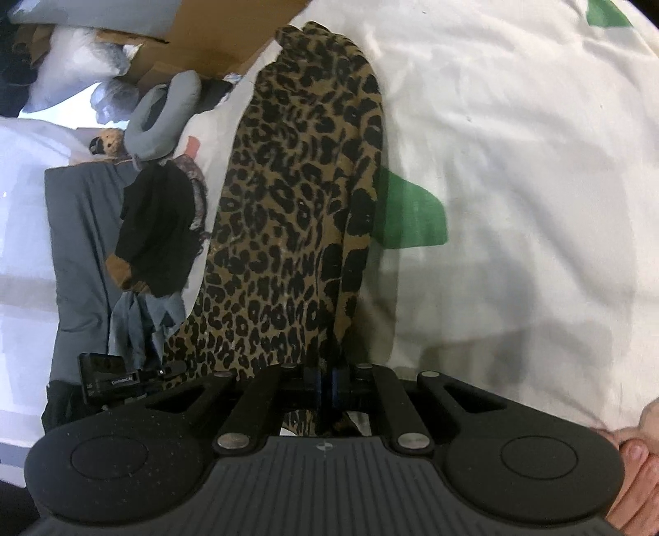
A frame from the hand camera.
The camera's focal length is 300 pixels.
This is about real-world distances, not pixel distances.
As the crow flies, the point at (300, 484) to the point at (452, 247) is 5.6 inches.
In this image, the depth of the point at (496, 106) is roughly 5.1 inches.
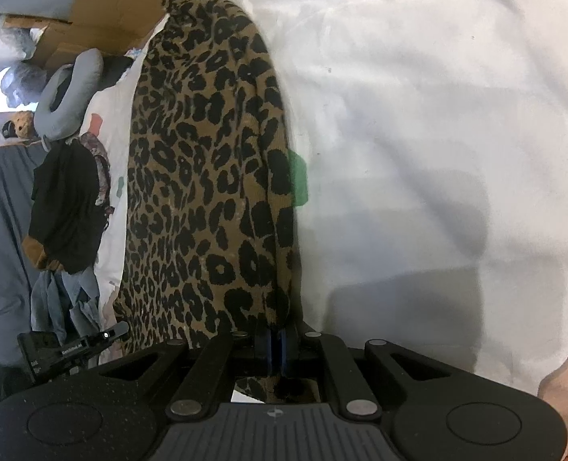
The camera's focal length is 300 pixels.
As the crow flies, the point at (301, 210) to the point at (349, 17) is 4.7 inches.
In this image, the depth of the point at (385, 171) is roughly 4.8 inches.
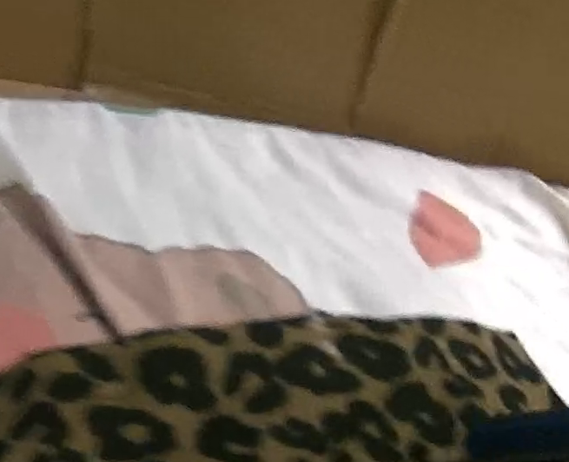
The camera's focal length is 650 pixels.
As the crow flies, the point at (468, 420) to the point at (51, 7) is 15.4 inches.
In this image, the depth of the point at (492, 120) is roughly 18.6 inches.
